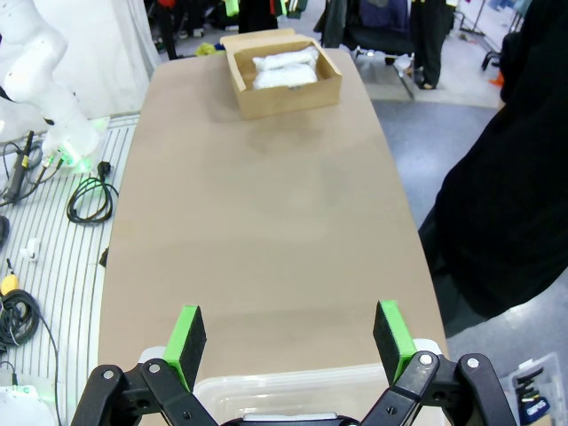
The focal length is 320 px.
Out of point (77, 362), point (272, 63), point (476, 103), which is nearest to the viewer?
point (77, 362)

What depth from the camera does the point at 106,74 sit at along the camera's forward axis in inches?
65.39

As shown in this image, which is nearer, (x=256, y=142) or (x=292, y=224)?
(x=292, y=224)

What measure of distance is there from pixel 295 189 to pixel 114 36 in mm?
1616

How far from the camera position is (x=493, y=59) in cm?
254.6

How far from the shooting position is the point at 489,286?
0.565 metres

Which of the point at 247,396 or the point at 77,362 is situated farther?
the point at 77,362

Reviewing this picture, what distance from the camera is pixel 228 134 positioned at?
71.1 cm

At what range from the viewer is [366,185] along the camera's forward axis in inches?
25.26

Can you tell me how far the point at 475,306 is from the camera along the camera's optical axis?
635mm

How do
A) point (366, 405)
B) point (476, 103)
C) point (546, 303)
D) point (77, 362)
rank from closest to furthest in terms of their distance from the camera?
point (366, 405) → point (77, 362) → point (546, 303) → point (476, 103)

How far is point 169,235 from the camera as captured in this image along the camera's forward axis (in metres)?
0.581

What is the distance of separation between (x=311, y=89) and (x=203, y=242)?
1.386 feet

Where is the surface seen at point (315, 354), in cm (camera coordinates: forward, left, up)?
(47.5, -4.8, -21.0)

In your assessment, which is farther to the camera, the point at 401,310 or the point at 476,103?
the point at 476,103

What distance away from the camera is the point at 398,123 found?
6.636 ft

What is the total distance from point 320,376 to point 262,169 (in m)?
0.418

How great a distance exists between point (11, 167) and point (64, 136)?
1.208 ft

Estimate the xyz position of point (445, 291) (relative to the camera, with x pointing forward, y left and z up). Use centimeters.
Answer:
(70.8, -39.1, -17.4)

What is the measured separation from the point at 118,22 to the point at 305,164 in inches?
61.78

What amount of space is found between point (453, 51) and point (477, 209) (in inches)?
117.96

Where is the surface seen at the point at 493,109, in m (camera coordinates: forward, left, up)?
(2.206, -1.741, 0.922)

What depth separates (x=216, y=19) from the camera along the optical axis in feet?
8.461
